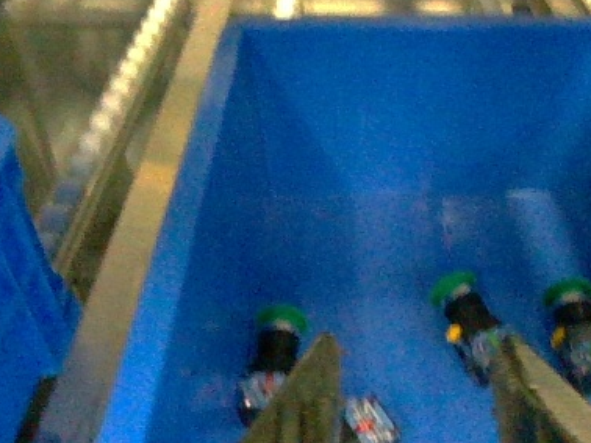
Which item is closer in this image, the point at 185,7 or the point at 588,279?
the point at 588,279

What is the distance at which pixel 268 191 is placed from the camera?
567mm

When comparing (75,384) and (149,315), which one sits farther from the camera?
(75,384)

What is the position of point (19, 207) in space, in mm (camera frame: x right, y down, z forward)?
(-166, -9, 391)

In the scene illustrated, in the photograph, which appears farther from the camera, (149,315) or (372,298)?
(372,298)

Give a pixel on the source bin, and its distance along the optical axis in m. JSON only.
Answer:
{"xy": [213, 143], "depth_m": 0.370}

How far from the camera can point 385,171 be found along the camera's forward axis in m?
0.577

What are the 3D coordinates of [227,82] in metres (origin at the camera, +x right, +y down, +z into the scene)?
(-0.046, -0.095, 0.430)

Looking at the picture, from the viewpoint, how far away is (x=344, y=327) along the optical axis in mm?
473

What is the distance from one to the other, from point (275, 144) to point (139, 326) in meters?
0.323

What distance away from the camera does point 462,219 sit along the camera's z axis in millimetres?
561

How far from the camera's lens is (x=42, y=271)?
16.68 inches

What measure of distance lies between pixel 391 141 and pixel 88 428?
0.335 m

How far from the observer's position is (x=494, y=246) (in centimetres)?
53.4

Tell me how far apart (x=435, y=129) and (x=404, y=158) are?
4.0 cm

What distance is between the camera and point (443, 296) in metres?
0.475

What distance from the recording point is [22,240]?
39.5 centimetres

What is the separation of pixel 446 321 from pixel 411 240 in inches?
3.81
